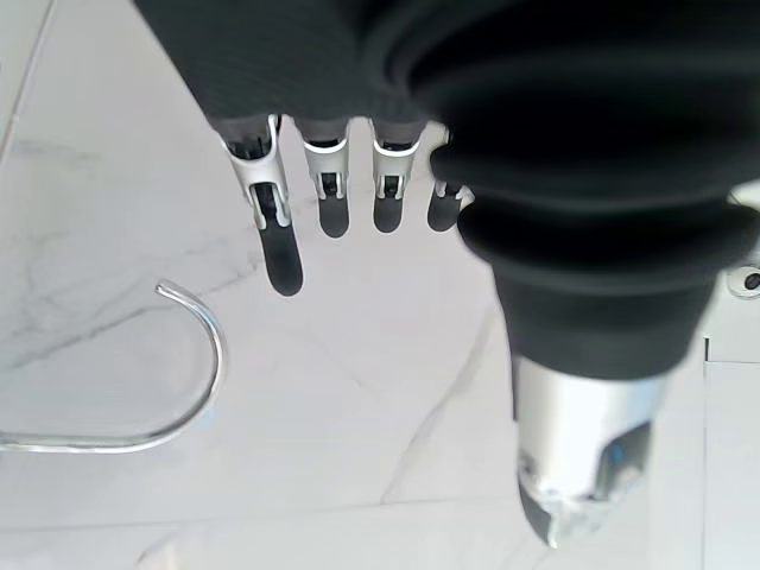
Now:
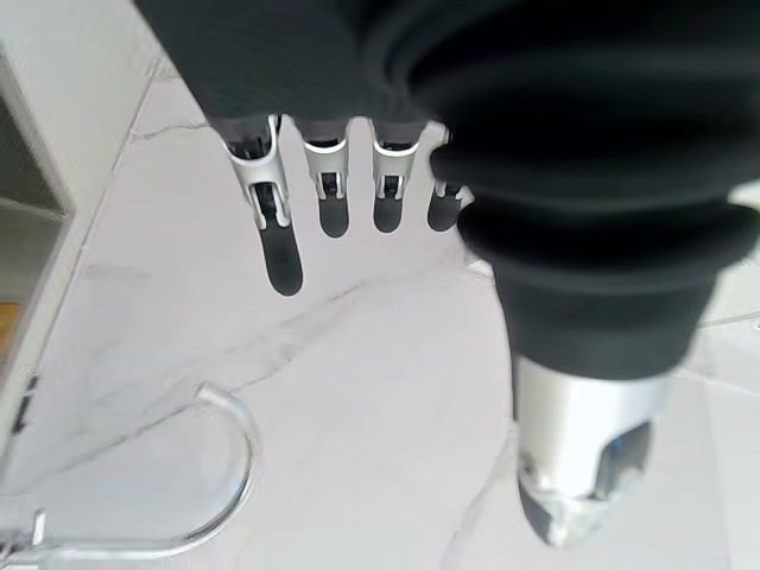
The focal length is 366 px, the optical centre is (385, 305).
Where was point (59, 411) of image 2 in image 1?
[1, 304]
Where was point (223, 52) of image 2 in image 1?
on the gripper
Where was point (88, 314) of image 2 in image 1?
[25, 199]
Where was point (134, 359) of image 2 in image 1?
[83, 254]
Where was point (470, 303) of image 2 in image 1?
hidden
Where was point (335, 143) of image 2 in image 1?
on the gripper
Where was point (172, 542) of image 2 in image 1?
[135, 439]
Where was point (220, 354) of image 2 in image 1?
[180, 257]
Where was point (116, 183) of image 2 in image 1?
[51, 44]
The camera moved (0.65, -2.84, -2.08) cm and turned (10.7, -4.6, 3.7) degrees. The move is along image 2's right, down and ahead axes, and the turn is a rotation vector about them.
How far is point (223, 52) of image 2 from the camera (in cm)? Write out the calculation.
Match in image 1: it moves with the camera, so can't triangulate
Depth ≈ 6.1 cm
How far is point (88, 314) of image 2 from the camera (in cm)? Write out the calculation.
Match in image 1: (25, 199)
Lens distortion: small
With the camera's turn undone = (25, 199) rotated by (-10.7, 4.6, -3.7) degrees = (84, 295)
Shift in y = 295 − 314 = -19 px
Pixels from centre = 295 − 305 = -10 px
Depth = (focal length × move down − pixels from centre × move ahead) / shift = (366 × (-2.84) − (-10) × (-2.08)) / (-19) = (-1039.44 − 20.8) / (-19) = -1060.24 / (-19) = 55.8 cm
